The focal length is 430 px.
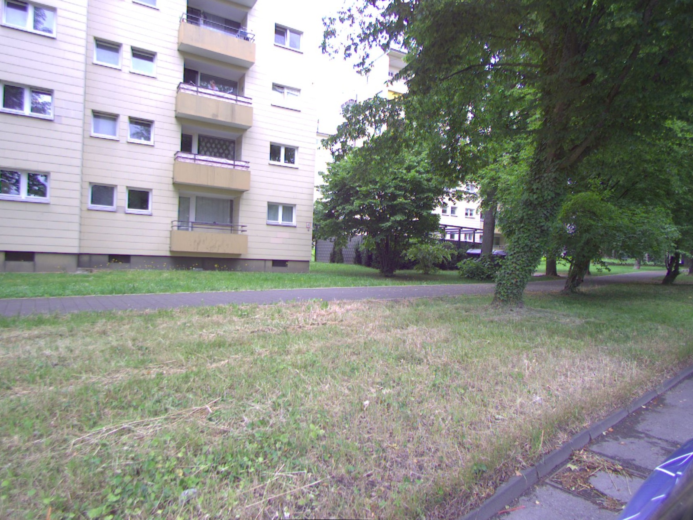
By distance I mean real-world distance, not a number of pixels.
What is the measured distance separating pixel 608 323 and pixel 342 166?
46.1 feet

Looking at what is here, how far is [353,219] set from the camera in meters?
19.3

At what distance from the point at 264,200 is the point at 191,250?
403cm

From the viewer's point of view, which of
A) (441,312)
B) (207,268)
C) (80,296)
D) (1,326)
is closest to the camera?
(1,326)

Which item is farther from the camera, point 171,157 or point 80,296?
point 171,157

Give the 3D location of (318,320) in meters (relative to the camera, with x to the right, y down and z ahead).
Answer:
(-0.45, 0.92, 6.78)

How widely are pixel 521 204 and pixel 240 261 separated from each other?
12.8 metres

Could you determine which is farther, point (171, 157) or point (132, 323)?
point (171, 157)

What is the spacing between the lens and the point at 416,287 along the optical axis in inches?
542

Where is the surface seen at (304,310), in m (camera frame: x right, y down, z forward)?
(-0.81, 0.91, 8.14)

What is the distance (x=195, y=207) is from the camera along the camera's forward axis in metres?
18.6

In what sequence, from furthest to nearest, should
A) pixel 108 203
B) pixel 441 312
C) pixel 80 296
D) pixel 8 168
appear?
pixel 108 203 > pixel 8 168 > pixel 80 296 > pixel 441 312

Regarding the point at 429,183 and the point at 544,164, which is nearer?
the point at 544,164

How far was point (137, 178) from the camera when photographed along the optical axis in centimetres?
1643

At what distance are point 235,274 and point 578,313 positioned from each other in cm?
1113

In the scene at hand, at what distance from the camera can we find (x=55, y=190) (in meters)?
13.8

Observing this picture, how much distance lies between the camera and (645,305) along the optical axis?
37.4 feet

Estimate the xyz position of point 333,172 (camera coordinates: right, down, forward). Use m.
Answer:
(-0.57, -3.63, 18.50)

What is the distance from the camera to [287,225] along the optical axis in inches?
780

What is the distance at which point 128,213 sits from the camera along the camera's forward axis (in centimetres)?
1629

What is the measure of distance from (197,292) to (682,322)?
1033cm

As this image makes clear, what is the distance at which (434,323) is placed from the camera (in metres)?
7.04

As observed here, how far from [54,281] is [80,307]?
16.9ft
